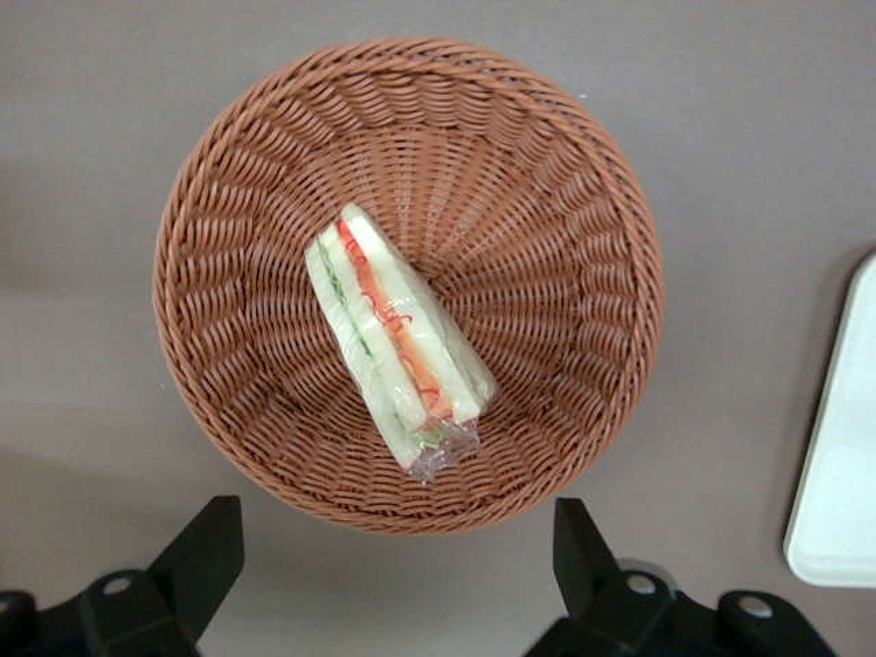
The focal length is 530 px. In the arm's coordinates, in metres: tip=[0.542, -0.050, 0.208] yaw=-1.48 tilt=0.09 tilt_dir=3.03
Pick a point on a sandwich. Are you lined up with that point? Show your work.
Sandwich: pixel (394, 337)
Spot straight below the gripper: (417, 401)
Offset right in the image: about -0.012 m
Offset up in the image: about 0.024 m
Image right, in the arm's axes = (cos(yaw), sin(yaw)) = (cos(-1.48), sin(-1.48)) = (0.091, -0.996)
Image up, in the arm's axes = (-sin(yaw), cos(yaw)) = (0.996, 0.091)
Move = offset right * image right + offset up * image up = -0.012 * (0.091, -0.996) + 0.024 * (0.996, 0.091) = (0.023, 0.014) m
Target = tip + move = (0.542, -0.050) + (0.023, 0.014) = (0.565, -0.036) m
Length of the move = sqrt(0.023^2 + 0.014^2) = 0.027 m
Lined up (within 0.02 m)? 0.027 >= 0.02, so no
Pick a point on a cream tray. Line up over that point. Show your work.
Cream tray: pixel (838, 451)
Spot straight below the gripper: (417, 401)
Offset right in the image: about 0.299 m
Offset up in the image: about -0.090 m
Image right, in the arm's axes = (cos(yaw), sin(yaw)) = (cos(-1.48), sin(-1.48)) = (0.091, -0.996)
Image up, in the arm's axes = (-sin(yaw), cos(yaw)) = (0.996, 0.091)
Move = offset right * image right + offset up * image up = 0.299 * (0.091, -0.996) + (-0.090) * (0.996, 0.091) = (-0.062, -0.306) m
Target = tip + move = (0.542, -0.050) + (-0.062, -0.306) = (0.480, -0.356) m
Length of the move = sqrt((-0.062)^2 + (-0.306)^2) = 0.312 m
Lined up before moving (within 0.02 m)? 0.312 >= 0.02, so no
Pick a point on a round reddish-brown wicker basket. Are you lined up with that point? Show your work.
Round reddish-brown wicker basket: pixel (575, 205)
Spot straight below the gripper: (417, 401)
Offset right in the image: about 0.091 m
Offset up in the image: about 0.086 m
Image right, in the arm's axes = (cos(yaw), sin(yaw)) = (cos(-1.48), sin(-1.48)) = (0.091, -0.996)
Image up, in the arm's axes = (-sin(yaw), cos(yaw)) = (0.996, 0.091)
Move = offset right * image right + offset up * image up = 0.091 * (0.091, -0.996) + 0.086 * (0.996, 0.091) = (0.094, -0.083) m
Target = tip + move = (0.542, -0.050) + (0.094, -0.083) = (0.636, -0.133) m
Length of the move = sqrt(0.094^2 + (-0.083)^2) = 0.125 m
Lined up (within 0.02 m)? 0.125 >= 0.02, so no
